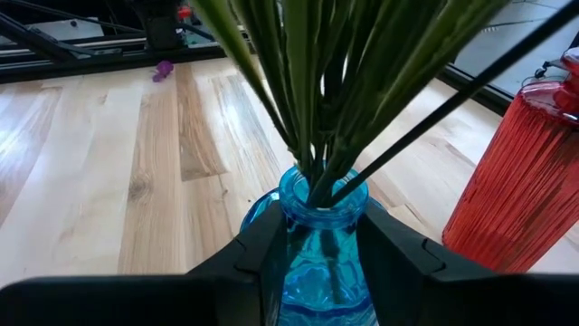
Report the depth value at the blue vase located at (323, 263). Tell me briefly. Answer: 0.097 meters from the camera.
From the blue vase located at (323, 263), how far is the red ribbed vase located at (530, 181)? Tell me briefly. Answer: Around 0.116 meters, point to point.
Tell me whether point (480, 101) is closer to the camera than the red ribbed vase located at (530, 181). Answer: no
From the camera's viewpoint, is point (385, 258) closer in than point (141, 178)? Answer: yes
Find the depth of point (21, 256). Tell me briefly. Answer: It's about 0.198 meters away.
